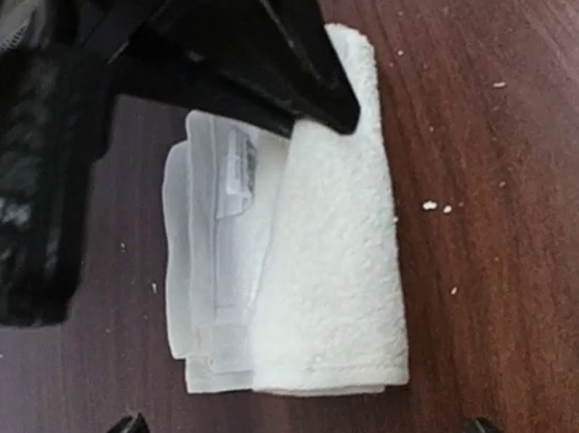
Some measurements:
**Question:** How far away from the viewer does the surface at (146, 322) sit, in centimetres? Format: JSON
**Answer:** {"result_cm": 25.6}

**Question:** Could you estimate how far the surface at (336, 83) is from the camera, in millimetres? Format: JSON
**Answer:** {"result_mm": 152}

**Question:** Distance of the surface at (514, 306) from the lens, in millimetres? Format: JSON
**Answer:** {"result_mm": 137}

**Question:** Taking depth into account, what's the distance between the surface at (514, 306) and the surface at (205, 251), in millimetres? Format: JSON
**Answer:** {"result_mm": 137}

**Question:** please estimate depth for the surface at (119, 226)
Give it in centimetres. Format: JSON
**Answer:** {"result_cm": 29.7}

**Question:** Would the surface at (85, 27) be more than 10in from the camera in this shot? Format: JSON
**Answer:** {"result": false}

